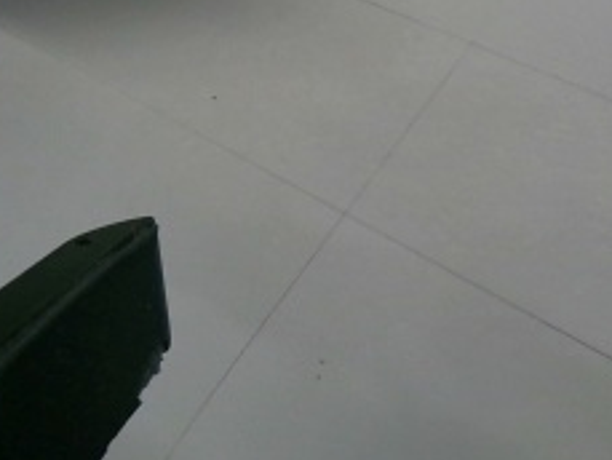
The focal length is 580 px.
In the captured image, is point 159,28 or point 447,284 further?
point 159,28

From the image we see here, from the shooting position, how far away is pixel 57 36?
0.898 feet

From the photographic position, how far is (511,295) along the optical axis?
7.12 inches

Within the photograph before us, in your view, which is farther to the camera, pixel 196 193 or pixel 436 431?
pixel 196 193

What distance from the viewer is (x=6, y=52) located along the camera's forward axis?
27.4 centimetres

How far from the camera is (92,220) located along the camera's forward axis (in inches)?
8.81

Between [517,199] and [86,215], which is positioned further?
[86,215]

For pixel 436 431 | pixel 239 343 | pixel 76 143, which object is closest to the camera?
pixel 436 431

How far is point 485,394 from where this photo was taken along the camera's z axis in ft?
0.56

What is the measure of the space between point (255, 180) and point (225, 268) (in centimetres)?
3.5

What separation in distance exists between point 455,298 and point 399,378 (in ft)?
0.10

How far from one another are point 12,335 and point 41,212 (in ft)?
0.58

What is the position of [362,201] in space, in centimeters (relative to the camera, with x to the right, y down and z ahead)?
(2.1, -1.0, 20.7)

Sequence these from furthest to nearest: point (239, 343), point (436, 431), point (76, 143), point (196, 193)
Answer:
point (76, 143), point (196, 193), point (239, 343), point (436, 431)

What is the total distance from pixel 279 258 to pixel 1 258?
10.0 cm

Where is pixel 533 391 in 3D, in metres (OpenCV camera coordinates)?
(0.068, 0.048, 0.167)

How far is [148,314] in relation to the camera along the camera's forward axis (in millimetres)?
88

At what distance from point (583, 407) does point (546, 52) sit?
0.457ft

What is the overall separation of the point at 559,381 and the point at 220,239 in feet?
0.40

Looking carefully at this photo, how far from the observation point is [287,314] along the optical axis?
19.3 cm

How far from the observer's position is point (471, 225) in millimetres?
195

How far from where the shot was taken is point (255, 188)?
21.8cm

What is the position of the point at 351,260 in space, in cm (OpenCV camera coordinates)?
(1.6, 1.0, 19.8)
